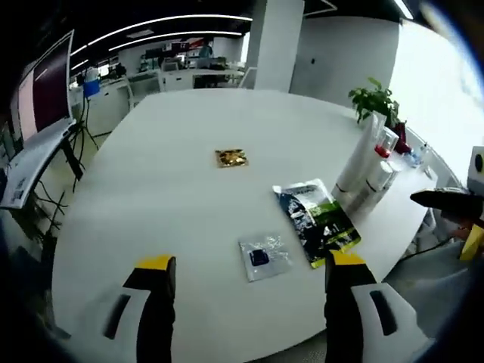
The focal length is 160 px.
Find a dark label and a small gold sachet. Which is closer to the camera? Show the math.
Dark label: at (264, 256), depth ≈ 19.6 cm
Small gold sachet: at (231, 157), depth ≈ 34.7 cm
Compare the depths: 19.6 < 34.7
Closer to the camera: dark label
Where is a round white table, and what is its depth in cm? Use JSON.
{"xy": [151, 197], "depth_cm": 24.4}
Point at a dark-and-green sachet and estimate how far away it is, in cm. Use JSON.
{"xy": [318, 220], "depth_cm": 24.2}
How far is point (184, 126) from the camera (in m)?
0.447
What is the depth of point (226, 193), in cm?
27.1
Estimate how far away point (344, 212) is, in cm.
25.7
